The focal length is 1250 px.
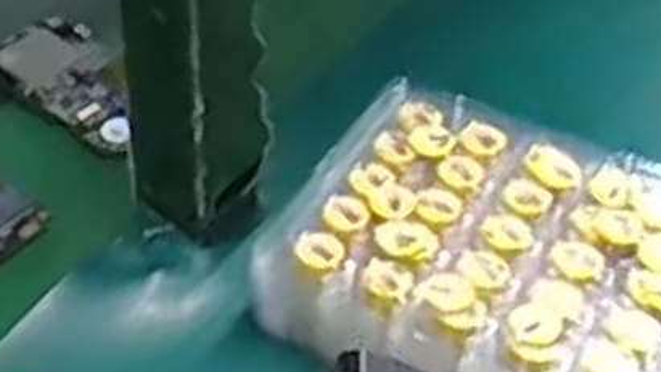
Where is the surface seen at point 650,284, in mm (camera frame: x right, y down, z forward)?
(129, 40, 525)

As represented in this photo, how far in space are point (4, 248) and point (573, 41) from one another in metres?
0.338

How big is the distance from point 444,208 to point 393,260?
0.128ft

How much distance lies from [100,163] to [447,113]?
0.181m

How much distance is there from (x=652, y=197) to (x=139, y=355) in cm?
23.3

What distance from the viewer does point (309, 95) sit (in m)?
0.739

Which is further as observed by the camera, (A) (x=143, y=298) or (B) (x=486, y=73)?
(B) (x=486, y=73)

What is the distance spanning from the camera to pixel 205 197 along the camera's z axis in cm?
55.5

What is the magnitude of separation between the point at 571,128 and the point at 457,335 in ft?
0.847

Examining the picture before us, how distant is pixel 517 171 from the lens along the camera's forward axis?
571 millimetres

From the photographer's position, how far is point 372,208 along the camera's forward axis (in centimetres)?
54.9

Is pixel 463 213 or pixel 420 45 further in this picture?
pixel 420 45

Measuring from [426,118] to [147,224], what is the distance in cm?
14.1

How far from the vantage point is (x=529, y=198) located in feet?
1.836

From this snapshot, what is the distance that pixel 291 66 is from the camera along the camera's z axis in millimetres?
742

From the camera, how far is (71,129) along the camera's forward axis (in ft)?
2.176

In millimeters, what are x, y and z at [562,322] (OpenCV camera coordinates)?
(90, 53, 504)

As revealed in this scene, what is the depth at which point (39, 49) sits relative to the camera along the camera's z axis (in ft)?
2.347

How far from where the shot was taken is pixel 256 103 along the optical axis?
1.791 ft

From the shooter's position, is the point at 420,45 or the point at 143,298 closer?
the point at 143,298

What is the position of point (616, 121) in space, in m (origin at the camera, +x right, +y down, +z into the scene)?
(0.160, -0.037, 0.720)
